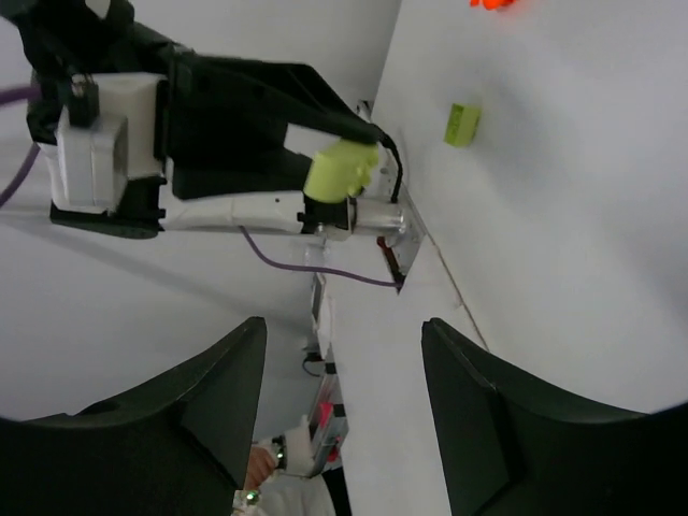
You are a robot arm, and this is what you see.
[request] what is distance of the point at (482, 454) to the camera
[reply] About 8.5 centimetres from the camera.
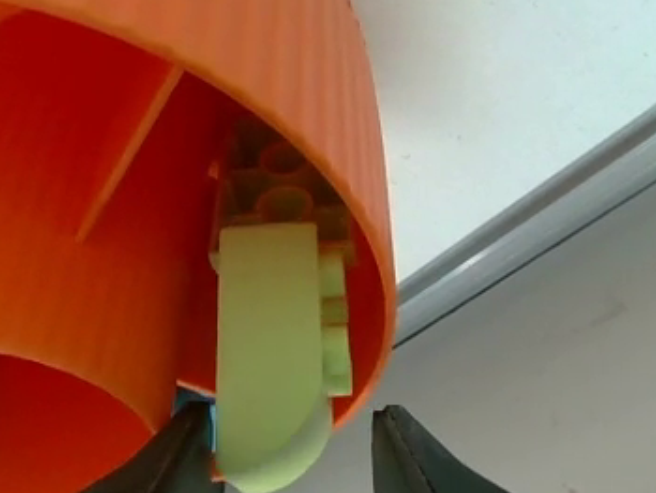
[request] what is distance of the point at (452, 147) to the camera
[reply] About 23.3 centimetres from the camera.
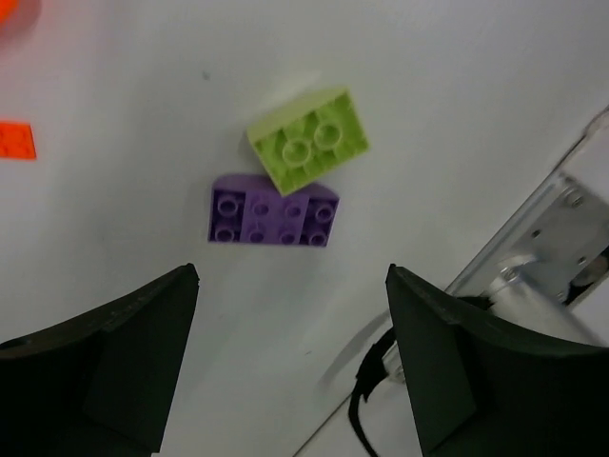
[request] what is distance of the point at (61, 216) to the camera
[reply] About 18.2 centimetres from the camera.
